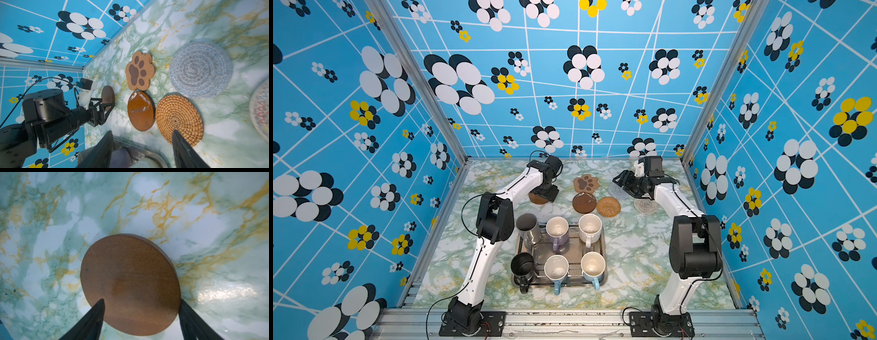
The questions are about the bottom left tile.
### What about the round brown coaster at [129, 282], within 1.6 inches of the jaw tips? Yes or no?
Yes

